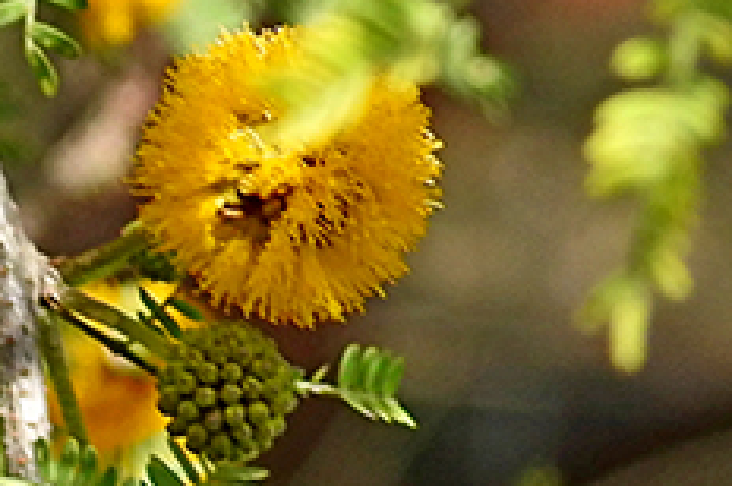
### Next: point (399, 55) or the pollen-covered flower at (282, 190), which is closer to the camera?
Of point (399, 55) and the pollen-covered flower at (282, 190), the camera is closer to point (399, 55).

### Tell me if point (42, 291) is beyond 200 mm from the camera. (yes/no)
No.

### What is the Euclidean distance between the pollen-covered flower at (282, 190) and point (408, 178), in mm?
distance from the pollen-covered flower at (282, 190) to point (408, 178) is roughly 5 mm

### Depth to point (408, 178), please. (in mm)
Measured from the camera, point (408, 178) is 127 mm away.

